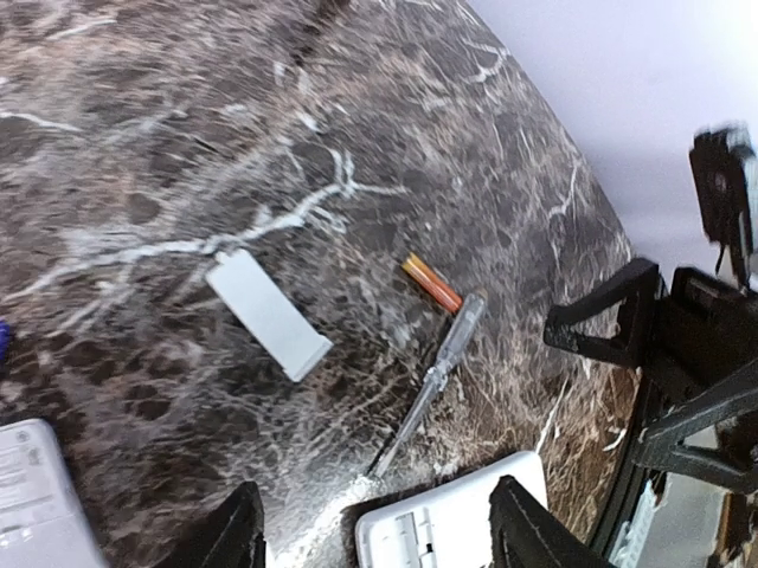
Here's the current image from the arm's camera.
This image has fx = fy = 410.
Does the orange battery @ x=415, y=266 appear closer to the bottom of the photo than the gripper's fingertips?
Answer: No
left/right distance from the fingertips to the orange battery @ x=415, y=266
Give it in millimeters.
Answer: Right 22 mm
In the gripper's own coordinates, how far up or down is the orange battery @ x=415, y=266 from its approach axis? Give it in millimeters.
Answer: Up 4 mm
